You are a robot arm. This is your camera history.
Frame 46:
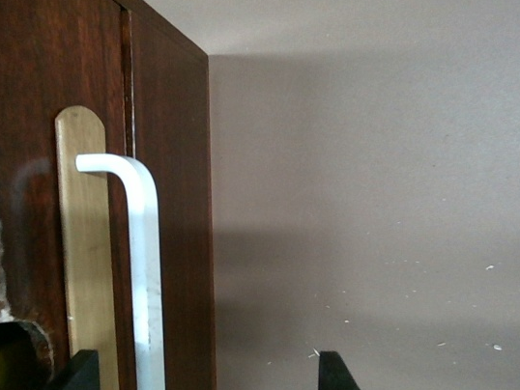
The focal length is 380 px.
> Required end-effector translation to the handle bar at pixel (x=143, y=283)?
26 millimetres left, 40 millimetres up, 5 millimetres back
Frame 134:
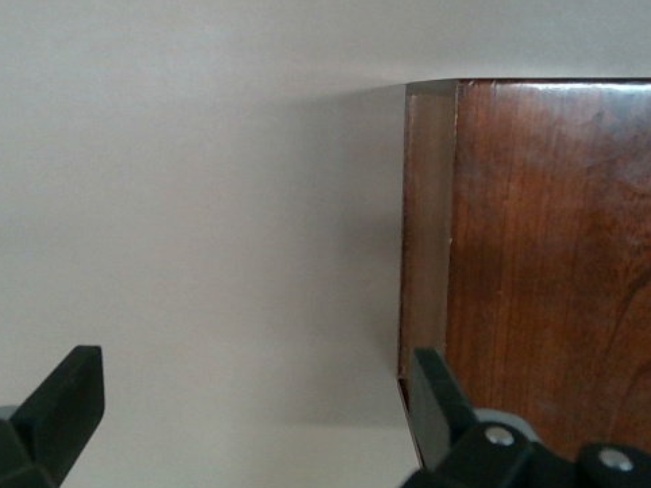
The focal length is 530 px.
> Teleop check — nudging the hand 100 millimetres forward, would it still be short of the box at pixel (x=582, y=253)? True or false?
true
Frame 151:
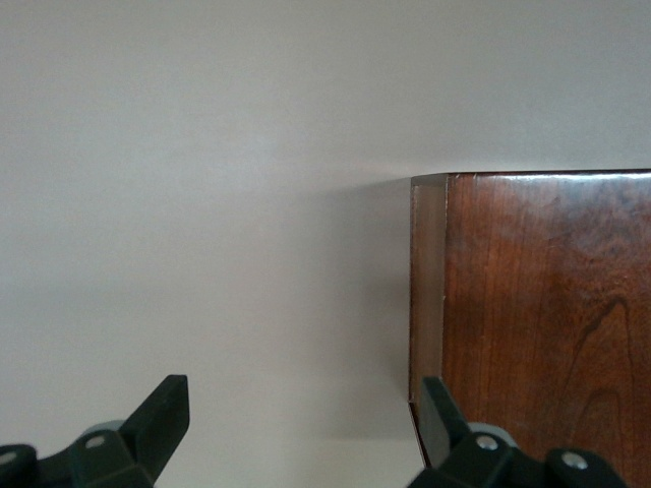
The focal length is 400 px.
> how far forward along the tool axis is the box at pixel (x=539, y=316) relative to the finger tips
197 millimetres
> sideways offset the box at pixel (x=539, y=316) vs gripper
205 millimetres right
